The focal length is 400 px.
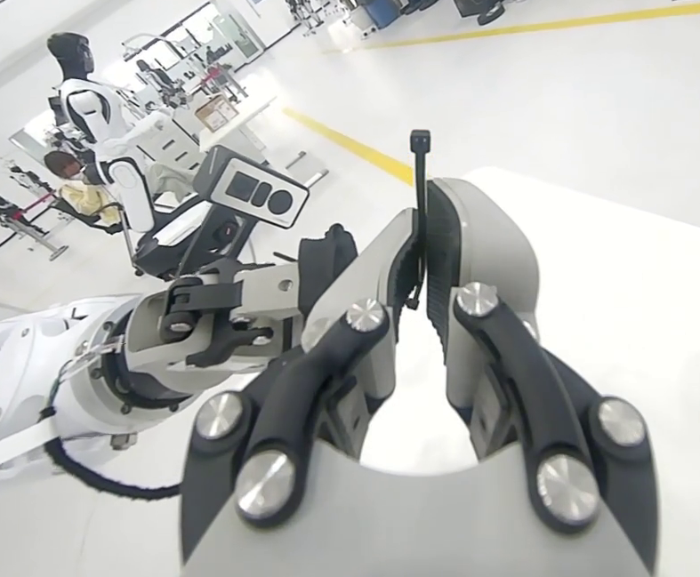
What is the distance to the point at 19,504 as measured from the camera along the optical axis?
239.6 centimetres

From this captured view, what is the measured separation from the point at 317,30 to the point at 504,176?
22.757 feet

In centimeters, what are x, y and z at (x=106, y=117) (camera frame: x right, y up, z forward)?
(-140.7, 103.1, 245.9)

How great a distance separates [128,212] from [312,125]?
5.569 ft

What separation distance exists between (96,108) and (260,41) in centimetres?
476.7

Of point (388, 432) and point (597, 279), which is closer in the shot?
point (597, 279)

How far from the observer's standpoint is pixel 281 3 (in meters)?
5.887

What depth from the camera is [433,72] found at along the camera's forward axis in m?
2.820

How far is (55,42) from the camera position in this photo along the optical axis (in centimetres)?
232.3

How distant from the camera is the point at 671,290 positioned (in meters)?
0.322

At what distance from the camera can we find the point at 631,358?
0.317 m

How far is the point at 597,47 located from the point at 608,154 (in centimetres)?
92.5

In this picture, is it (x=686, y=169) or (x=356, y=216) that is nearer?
(x=686, y=169)

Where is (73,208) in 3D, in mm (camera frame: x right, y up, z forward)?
(-2116, 685, 3478)

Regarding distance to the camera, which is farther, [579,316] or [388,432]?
[388,432]

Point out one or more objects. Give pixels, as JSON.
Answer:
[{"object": "thin black zip tie", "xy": [419, 147]}]

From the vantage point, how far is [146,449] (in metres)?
2.098

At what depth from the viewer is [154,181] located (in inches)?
121.29
